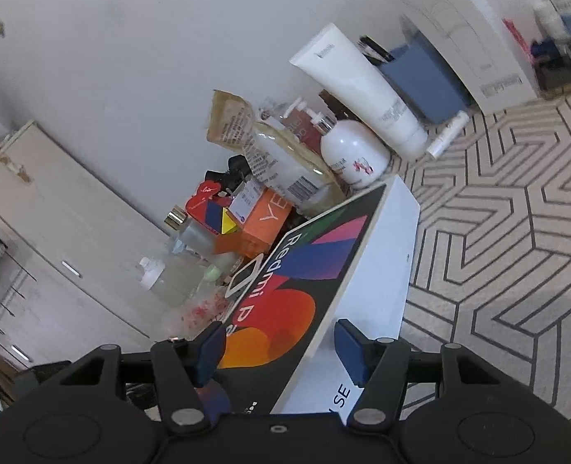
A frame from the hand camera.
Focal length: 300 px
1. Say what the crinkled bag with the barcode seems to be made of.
It seems to be made of clear plastic.
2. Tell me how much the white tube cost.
I can't tell what the white tube cost from a photo.
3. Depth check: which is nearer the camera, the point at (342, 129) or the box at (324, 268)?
The box at (324, 268).
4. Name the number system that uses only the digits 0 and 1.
Binary
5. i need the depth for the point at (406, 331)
19.4 cm.
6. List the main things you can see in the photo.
I can see a large box with colorful shapes on a dark top, a white tube, a white bottle, a blue container, a plastic bag, small jars and packages, a patterned surface, and black gripper fingers.
